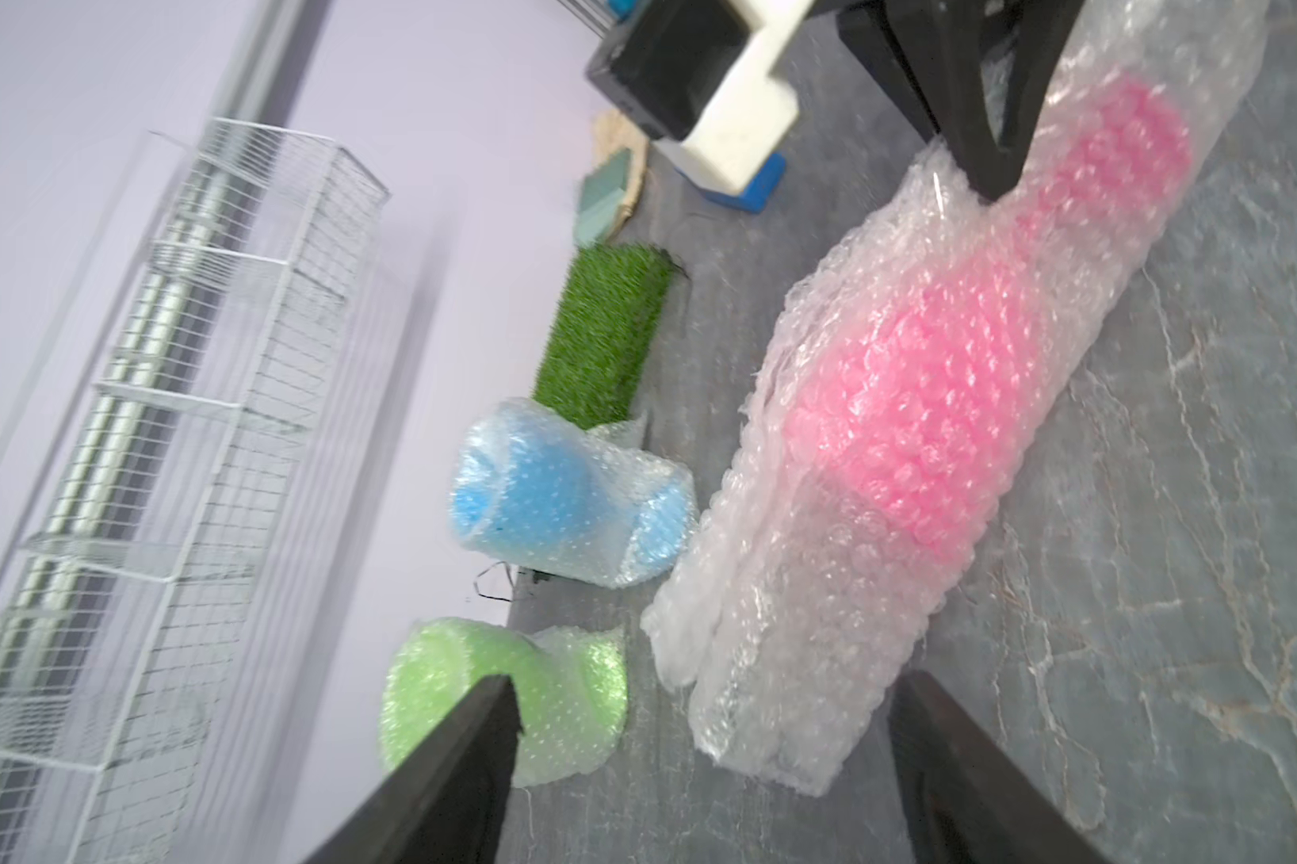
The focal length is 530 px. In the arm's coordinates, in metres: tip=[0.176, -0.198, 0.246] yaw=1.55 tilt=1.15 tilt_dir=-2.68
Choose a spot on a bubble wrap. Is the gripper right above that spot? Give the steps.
Bubble wrap: at (937, 330)
Going straight down, the gripper lands at: (1074, 695)
Gap right in the picture ~ 0.029 m (measured parallel to the ground, though from here the point appears left of the landing spot)
Gap up in the picture ~ 0.097 m
Picture right, in the arm's axes = (cos(yaw), sin(yaw)) = (cos(1.55), sin(1.55)) = (0.021, 1.000)
Picture up, in the arm's axes = (-sin(yaw), cos(yaw)) = (-1.000, 0.021)
Move = gap right * picture right + gap up * picture up = 0.029 * (0.021, 1.000) + 0.097 * (-1.000, 0.021) = (-0.096, 0.031) m
Goal = tip + move = (0.176, -0.198) + (-0.096, 0.031) = (0.080, -0.167) m
Length of the move = sqrt((-0.096)**2 + 0.031**2) = 0.101 m
Lined up (within 0.02 m)? 0.101 >= 0.02, so no
